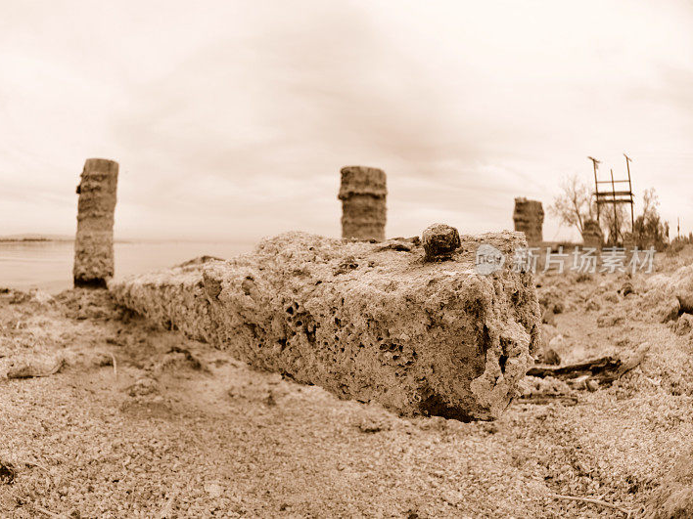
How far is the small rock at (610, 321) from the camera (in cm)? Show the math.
Endpoints: (596, 321), (624, 319)
True size ≈ 31.9 cm
Size in the image = √((624 - 596)² + (321 - 319)²) = 28 px
Focal length ≈ 510 px
Distance = focal length × true size / size in the image = 510 × 31.9 / 28 = 581.0 cm
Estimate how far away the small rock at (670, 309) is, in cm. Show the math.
Endpoints: (660, 321), (681, 303)
True size ≈ 28.2 cm
Size in the image = √((681 - 660)² + (321 - 303)²) = 28 px
Distance = focal length × true size / size in the image = 510 × 28.2 / 28 = 513.6 cm
